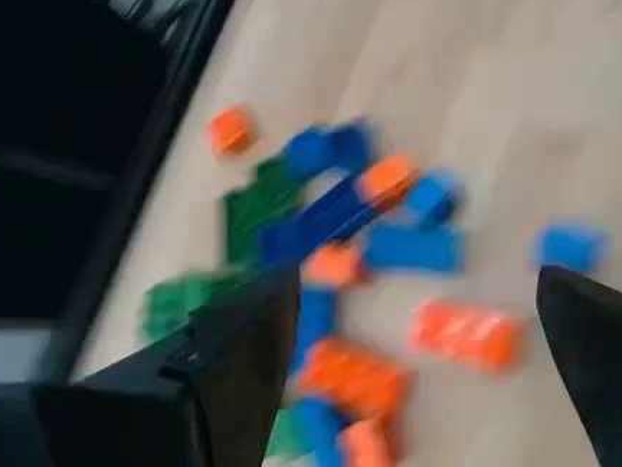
In gripper coordinates, the offset from the fingertips to the orange block at x=349, y=375 is 0.029 m left, 0.147 m down and 0.150 m forward.
Relative to my fingers, the orange brick at x=231, y=127 is on my left.
The blue block at x=409, y=248 is located 0.205 m from the end effector's fingertips.
